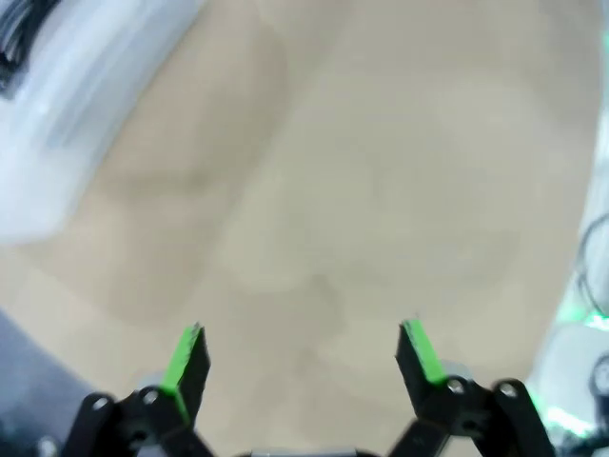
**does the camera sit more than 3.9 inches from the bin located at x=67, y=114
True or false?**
true

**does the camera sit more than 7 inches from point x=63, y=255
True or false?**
true

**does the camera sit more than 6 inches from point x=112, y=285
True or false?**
true

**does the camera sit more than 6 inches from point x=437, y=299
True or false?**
true

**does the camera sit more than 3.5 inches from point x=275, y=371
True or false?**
true

